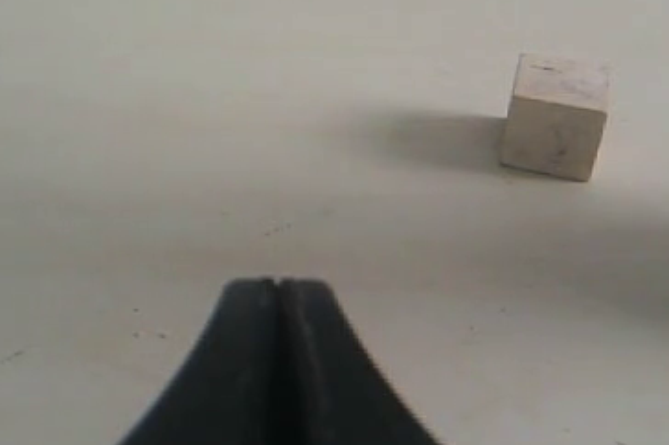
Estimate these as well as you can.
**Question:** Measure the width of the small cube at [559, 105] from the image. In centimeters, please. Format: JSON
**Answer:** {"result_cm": 4.0}

